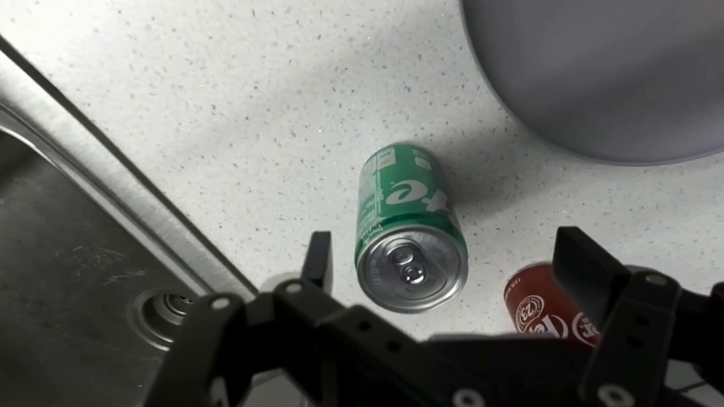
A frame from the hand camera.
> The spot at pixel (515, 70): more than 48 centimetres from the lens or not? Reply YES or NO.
NO
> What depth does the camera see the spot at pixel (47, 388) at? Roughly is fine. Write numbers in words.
fifty-nine centimetres
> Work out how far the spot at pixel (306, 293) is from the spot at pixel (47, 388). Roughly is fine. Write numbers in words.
seventy centimetres
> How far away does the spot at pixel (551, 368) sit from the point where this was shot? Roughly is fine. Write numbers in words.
eight centimetres
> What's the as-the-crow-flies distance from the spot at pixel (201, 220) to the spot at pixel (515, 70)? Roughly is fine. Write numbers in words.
twenty-four centimetres
